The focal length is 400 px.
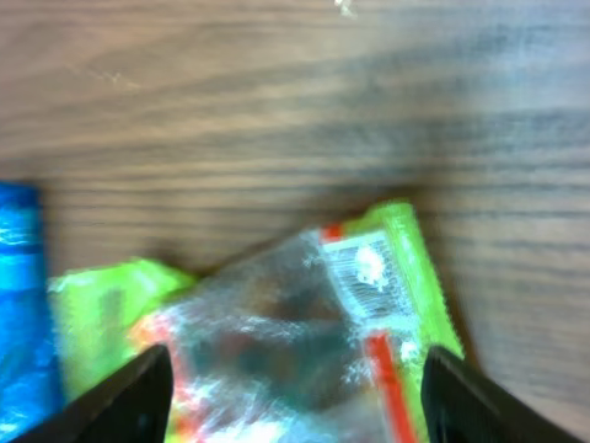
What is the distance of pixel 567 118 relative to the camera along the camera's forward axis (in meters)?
0.120

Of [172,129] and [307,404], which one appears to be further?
[172,129]

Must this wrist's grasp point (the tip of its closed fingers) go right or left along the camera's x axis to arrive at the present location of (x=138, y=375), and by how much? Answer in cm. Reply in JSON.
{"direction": "left", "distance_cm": 3.0}

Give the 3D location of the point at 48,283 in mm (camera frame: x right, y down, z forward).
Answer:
(-123, 31, 198)

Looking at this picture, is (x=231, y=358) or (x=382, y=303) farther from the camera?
(x=231, y=358)

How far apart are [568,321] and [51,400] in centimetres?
23.5

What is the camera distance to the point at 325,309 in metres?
0.134

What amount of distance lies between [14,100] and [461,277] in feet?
0.685

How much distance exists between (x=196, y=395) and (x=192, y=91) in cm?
11.6

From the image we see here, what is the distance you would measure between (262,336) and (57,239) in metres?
0.121

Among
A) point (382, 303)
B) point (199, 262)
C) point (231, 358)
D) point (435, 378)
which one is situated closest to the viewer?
point (435, 378)

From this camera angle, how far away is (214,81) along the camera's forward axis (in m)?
0.152

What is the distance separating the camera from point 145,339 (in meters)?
0.160

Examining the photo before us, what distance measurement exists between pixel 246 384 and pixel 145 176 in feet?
0.311

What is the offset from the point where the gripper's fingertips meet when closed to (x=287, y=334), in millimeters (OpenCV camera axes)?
(-3, 5, 45)

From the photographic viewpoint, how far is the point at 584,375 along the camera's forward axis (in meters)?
0.135

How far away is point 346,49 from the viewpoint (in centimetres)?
13.5

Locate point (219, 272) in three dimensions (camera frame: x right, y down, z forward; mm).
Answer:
(-32, 22, 170)

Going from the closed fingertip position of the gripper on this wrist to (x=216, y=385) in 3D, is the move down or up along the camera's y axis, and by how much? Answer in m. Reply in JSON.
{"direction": "down", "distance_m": 0.026}

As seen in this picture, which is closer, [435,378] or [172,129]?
[435,378]

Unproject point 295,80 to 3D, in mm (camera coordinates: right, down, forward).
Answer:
(0, -51, 143)

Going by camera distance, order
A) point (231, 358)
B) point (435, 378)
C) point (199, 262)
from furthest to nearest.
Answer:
1. point (199, 262)
2. point (231, 358)
3. point (435, 378)

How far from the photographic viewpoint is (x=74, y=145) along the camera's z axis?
17.9 cm

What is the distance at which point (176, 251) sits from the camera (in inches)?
6.88

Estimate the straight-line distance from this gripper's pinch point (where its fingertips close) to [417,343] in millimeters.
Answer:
47

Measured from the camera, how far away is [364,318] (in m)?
0.126

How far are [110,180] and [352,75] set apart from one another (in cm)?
11.4
